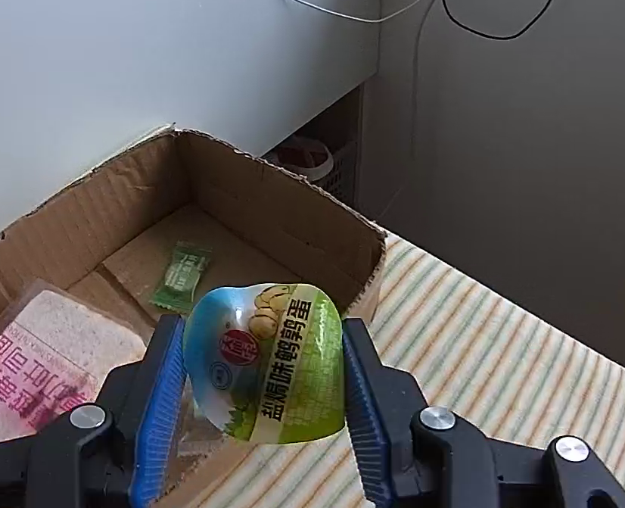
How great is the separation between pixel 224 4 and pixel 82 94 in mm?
164

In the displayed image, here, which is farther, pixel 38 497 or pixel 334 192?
pixel 334 192

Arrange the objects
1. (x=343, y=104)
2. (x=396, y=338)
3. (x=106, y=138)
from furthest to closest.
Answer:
(x=343, y=104) → (x=106, y=138) → (x=396, y=338)

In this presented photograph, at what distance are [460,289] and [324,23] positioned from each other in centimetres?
40.0

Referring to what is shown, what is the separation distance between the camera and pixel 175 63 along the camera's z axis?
1.251 ft

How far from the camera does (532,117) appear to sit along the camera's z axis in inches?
21.68

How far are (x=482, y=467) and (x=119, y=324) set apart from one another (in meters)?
0.19

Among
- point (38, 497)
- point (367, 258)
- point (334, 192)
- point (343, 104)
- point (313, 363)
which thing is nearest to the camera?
point (38, 497)

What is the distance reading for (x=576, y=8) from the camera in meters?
0.42

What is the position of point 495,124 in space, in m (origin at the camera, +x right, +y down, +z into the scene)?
(0.259, -0.173, 0.594)

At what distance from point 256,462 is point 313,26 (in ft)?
1.58

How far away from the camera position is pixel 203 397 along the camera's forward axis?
0.11m

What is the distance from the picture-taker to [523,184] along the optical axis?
0.62 m

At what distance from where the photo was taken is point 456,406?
22.4 centimetres

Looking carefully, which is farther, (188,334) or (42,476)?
(188,334)

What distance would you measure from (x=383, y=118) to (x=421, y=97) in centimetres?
9.4

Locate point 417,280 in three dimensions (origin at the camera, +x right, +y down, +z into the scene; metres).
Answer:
(0.063, 0.016, 0.274)

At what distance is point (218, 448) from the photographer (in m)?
0.15

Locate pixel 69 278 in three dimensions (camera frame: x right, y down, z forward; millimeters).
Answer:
(-152, 18, 265)

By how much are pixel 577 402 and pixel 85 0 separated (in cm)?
41.9

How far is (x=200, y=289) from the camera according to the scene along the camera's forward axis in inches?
10.50

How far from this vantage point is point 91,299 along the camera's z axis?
0.858 ft

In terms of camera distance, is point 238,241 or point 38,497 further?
point 238,241
